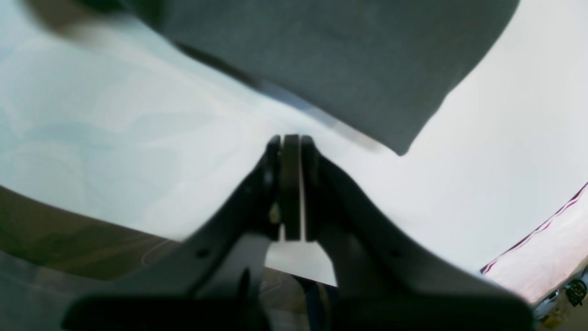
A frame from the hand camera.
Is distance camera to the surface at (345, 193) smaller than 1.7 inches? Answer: no
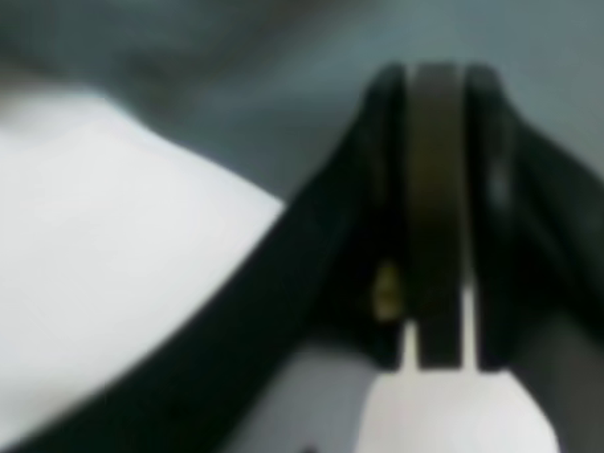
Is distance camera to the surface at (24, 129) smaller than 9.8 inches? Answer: yes
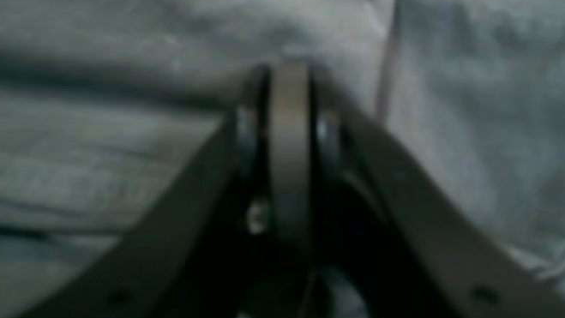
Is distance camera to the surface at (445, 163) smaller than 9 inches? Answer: yes
